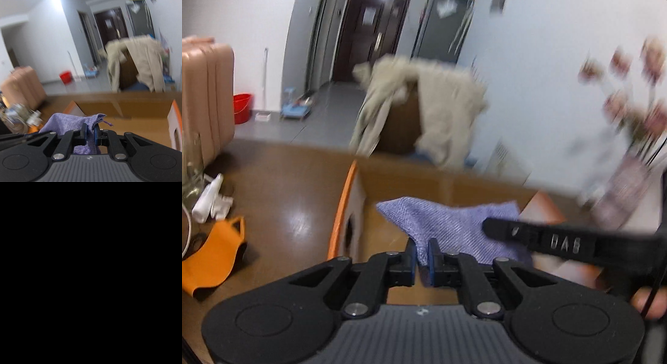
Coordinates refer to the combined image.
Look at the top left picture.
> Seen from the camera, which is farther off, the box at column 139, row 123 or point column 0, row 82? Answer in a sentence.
Comparing the box at column 139, row 123 with point column 0, row 82, the object at greater depth is point column 0, row 82.
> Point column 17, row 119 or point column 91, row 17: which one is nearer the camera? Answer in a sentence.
When point column 17, row 119 and point column 91, row 17 are compared by distance to the camera, the closer is point column 17, row 119.
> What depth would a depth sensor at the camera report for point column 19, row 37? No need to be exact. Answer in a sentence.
From where the picture was taken, point column 19, row 37 is about 2.8 m away.
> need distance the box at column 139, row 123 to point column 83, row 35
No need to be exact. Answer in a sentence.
The 3D distance between the box at column 139, row 123 and point column 83, row 35 comes to 3.2 m.
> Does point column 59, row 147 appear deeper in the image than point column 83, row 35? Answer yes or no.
no
